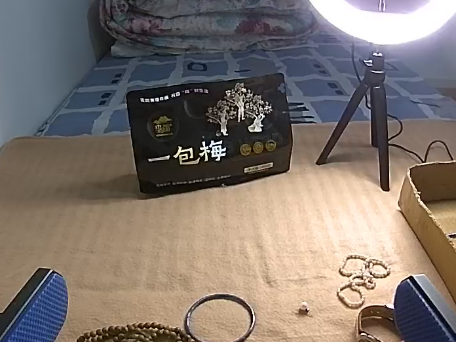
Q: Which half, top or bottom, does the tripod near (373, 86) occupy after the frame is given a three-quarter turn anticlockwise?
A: bottom
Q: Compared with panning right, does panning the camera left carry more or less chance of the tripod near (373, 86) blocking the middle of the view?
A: less
